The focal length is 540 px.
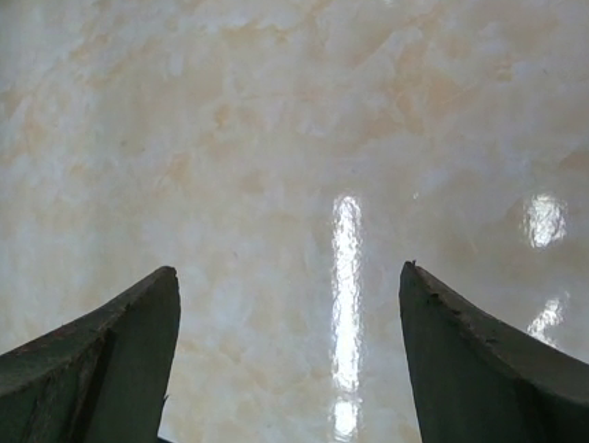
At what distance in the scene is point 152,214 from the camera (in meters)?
0.362

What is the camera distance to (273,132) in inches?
11.82

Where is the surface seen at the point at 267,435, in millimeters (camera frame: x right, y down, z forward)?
(-15, 120, 304)

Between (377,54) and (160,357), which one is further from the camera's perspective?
(377,54)

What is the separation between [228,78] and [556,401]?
28.5cm

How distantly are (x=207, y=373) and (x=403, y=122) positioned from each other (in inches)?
7.57

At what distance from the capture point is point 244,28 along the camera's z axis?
312mm

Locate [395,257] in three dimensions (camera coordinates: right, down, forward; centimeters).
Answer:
(4.8, 1.7, 25.7)

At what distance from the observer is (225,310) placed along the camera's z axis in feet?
1.060

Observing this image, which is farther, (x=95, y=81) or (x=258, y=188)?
(x=95, y=81)

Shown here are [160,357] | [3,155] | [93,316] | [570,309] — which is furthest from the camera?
[3,155]

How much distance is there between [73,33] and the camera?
417 millimetres

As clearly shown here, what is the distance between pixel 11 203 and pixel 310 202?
321 millimetres

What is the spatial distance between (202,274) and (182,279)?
0.018 meters

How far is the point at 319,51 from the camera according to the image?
0.281m

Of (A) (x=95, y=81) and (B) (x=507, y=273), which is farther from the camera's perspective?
(A) (x=95, y=81)

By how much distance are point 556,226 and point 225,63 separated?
0.679 feet

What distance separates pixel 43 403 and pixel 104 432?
2.6cm

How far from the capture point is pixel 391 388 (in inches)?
10.19

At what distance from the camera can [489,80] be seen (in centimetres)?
22.9

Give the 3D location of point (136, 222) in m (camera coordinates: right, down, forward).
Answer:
(-0.109, 0.001, 0.373)

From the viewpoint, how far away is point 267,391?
30.4cm

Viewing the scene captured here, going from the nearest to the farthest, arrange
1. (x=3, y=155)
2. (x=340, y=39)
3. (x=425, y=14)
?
1. (x=425, y=14)
2. (x=340, y=39)
3. (x=3, y=155)
